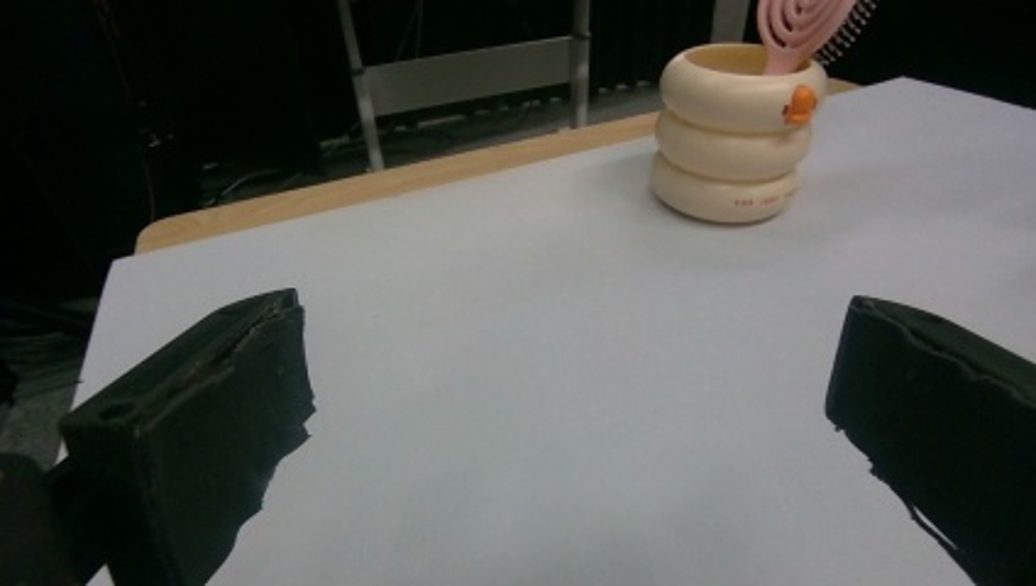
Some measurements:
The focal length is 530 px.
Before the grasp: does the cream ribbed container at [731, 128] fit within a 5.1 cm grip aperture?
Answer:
no
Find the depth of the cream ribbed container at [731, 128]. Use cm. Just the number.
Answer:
32
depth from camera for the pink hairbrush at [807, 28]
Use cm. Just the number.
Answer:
32
